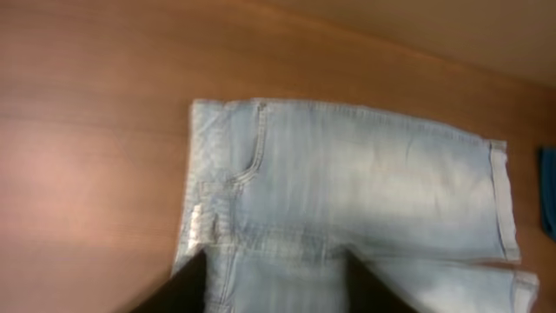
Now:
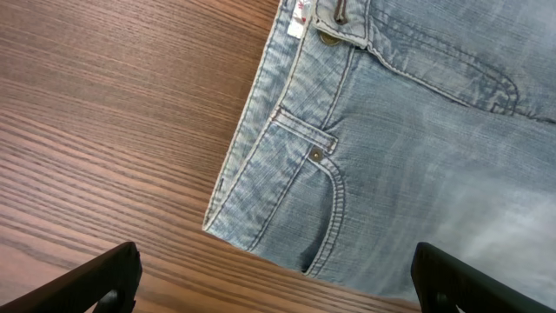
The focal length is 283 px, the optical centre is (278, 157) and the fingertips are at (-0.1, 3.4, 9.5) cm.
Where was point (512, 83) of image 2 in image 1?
[331, 236]
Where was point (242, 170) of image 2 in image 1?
out of view
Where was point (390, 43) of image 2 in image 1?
[250, 237]
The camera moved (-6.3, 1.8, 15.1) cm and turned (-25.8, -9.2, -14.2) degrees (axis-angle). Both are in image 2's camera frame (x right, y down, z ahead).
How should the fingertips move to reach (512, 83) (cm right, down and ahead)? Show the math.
Match in image 1: (331, 236)
Lens distortion: small
With the camera's turn undone = (331, 236) rotated by (25.8, 9.2, 14.2) degrees = (372, 124)
Shift in x = 372 - 512 = -140 px
Pixels from centre = 372 - 278 = 94 px
Depth = (focal length · move right - pixels from centre · move ahead) / shift = (283 · (-6.3) - 94 · 15.1) / (-140) = (-1782.9 - 1419.4) / (-140) = -3202.3 / (-140) = 22.9 cm
Right of the camera ≈ 19.2 cm
Down from the camera ≈ -6.1 cm
Offset = (right, down, depth) - fingertips = (19.2, -6.1, 22.9) - (-0.1, 3.4, 9.5) = (19.3, -9.5, 13.4) cm
Between the fingers? no
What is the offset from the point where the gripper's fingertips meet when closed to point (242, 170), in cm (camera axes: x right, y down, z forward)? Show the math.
Match in image 1: out of view, so can't triangulate
Depth by eye ≈ 21.5 cm
Right of the camera = (x - centre x) · depth / focal length = (242 - 278) · 21.5 / 283 = -2.7 cm
Down from the camera = (y - centre y) · depth / focal length = (170 - 157) · 21.5 / 283 = 1.0 cm
Offset = (right, down, depth) - fingertips = (-2.7, 1.0, 21.5) - (-0.1, 3.4, 9.5) = (-2.6, -2.4, 12.0) cm
Between the fingers? no
